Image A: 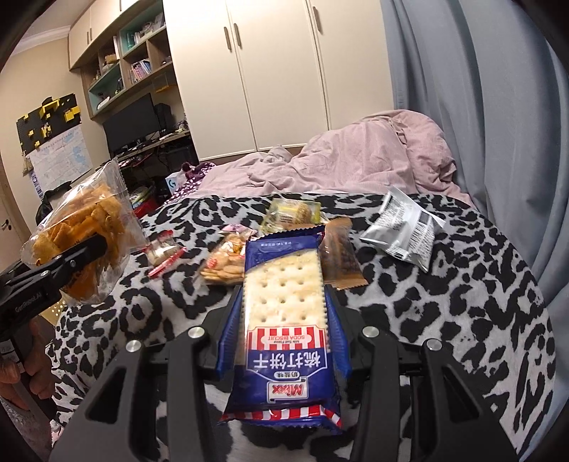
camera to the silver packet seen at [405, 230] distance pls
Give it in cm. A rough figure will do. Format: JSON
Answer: {"answer_cm": 20}
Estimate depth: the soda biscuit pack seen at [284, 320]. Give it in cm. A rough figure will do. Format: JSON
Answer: {"answer_cm": 10}
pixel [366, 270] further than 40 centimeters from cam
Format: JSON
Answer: {"answer": false}
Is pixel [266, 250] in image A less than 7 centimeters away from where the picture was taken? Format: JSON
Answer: {"answer": false}
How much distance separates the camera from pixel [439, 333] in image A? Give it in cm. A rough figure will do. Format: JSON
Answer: {"answer_cm": 13}
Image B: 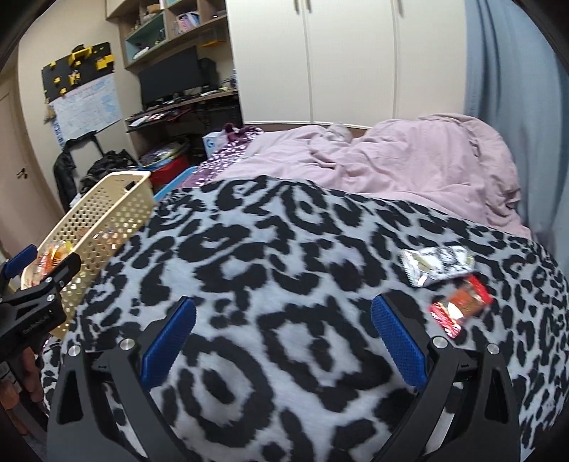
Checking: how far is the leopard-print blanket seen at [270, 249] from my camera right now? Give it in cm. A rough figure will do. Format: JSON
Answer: {"answer_cm": 21}
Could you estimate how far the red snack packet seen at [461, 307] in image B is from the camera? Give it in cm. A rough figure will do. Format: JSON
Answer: {"answer_cm": 13}
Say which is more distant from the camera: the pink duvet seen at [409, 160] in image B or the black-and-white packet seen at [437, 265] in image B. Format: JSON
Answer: {"answer": "pink duvet"}
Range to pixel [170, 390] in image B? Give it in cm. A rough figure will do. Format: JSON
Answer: {"answer_cm": 11}
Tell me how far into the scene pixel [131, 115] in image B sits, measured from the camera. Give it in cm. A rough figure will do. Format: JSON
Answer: {"answer_cm": 163}
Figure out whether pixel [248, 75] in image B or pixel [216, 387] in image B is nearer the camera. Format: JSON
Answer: {"answer": "pixel [216, 387] in image B"}
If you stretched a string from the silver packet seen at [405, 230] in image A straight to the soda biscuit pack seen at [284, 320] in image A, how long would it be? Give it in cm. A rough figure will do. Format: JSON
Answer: {"answer_cm": 16}
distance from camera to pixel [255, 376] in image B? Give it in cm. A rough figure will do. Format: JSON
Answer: {"answer_cm": 12}
